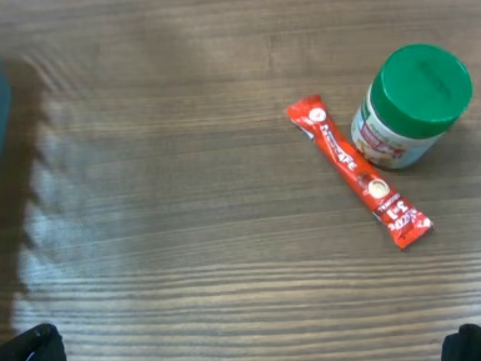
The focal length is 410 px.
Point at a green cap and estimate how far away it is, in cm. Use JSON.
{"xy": [422, 88], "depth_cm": 28.2}
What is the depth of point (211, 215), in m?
0.335
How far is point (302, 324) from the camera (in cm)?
31.1
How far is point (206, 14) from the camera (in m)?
0.399
